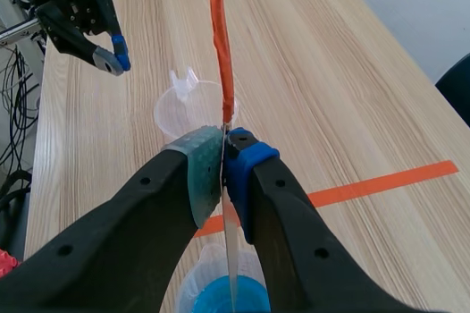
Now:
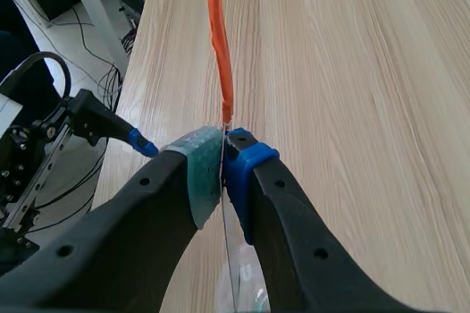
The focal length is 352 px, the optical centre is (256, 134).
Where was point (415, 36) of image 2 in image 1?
out of view
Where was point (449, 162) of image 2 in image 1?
[301, 62]
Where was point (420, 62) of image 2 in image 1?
[279, 8]
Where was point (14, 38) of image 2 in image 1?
out of view
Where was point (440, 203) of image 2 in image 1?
[296, 84]
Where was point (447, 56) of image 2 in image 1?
[296, 4]
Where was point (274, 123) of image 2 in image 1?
[180, 51]
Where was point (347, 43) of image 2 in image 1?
out of view
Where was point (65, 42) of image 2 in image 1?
out of view
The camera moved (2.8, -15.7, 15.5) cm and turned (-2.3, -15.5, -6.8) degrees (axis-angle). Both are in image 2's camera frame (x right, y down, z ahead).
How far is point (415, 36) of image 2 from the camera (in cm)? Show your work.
In image 1: out of view, so can't triangulate
Depth by eye ≈ 51.6 cm
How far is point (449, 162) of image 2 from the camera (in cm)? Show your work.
In image 1: (301, 62)
Lens distortion: small
Corrected for the turn = (301, 62) rotated by (2.3, 15.5, 6.8) degrees = (415, 53)
Parallax in y = 53 - 162 = -109 px
Pixels from centre = 53 - 134 = -81 px
Depth = (focal length × move down - pixels from centre × move ahead) / parallax = (352 × (-15.7) - (-81) × 15.5) / (-109) = (-5526.4 - (-1255.5)) / (-109) = -4270.9 / (-109) = 39.2 cm
